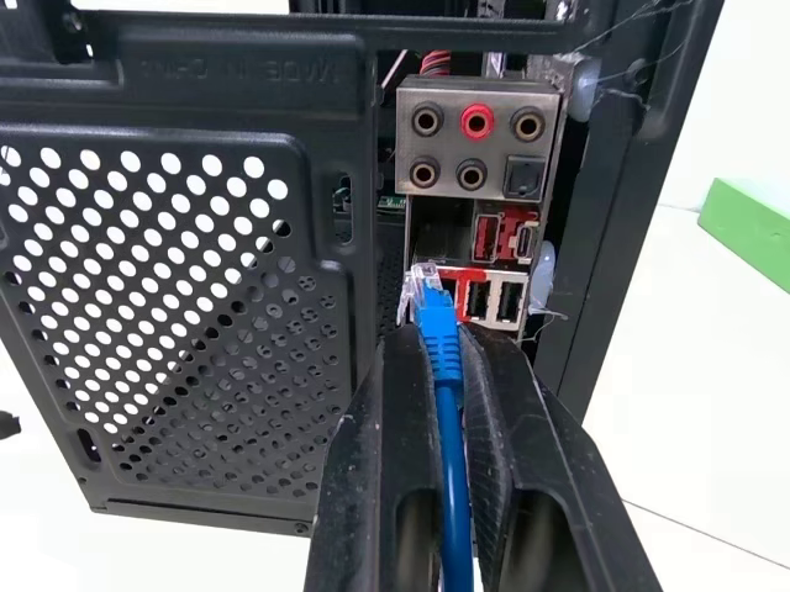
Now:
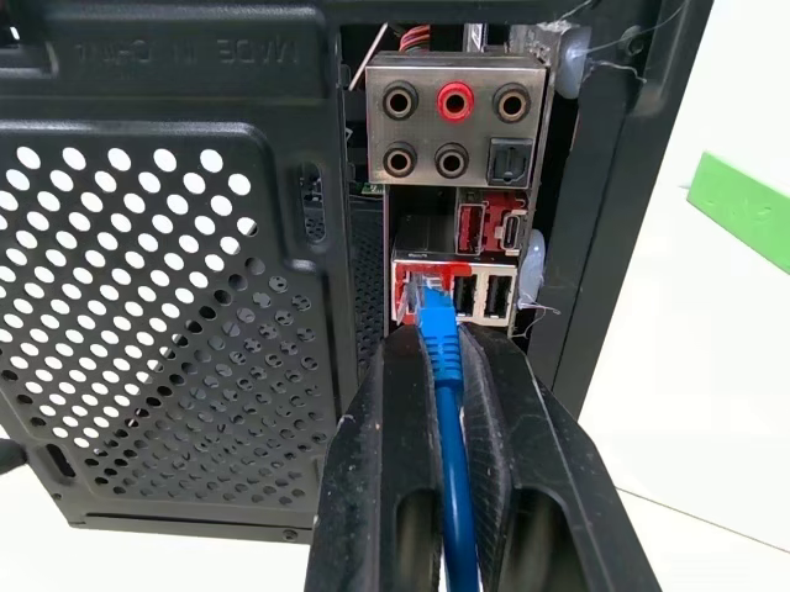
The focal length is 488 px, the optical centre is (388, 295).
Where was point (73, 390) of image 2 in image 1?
[108, 377]
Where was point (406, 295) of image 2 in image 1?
moved
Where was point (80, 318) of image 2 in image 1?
[121, 309]
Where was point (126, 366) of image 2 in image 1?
[159, 356]
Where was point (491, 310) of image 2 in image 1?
[503, 314]
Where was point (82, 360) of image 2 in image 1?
[118, 348]
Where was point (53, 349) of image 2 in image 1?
[93, 337]
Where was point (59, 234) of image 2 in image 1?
[110, 230]
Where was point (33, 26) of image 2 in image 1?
[106, 45]
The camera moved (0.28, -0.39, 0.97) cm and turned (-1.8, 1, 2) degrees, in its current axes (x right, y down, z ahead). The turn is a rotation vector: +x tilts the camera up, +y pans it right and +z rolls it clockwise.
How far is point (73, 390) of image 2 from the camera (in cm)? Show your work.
Match in image 1: (108, 377)
Lens distortion: small
With the camera's turn undone = (108, 377) rotated by (1.8, -1, -2) degrees = (101, 372)
Disparity in x = 101 - 73 = 28 px
Pixels from centre = 101 - 388 = -287 px
Depth = (focal length * move right - pixels from centre * move ahead) / disparity = (488 * 0.28 - (-287) * 0.97) / 28 = (136.64 - (-278.39)) / 28 = 415.03 / 28 = 14.8 cm
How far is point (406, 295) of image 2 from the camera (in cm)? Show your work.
Match in image 1: it moved, so can't triangulate
Estimated depth ~ 13.0 cm
